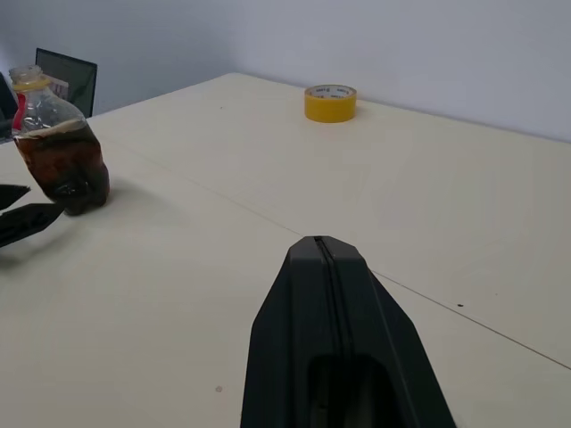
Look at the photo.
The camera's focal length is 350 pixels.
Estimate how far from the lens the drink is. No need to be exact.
14 in.
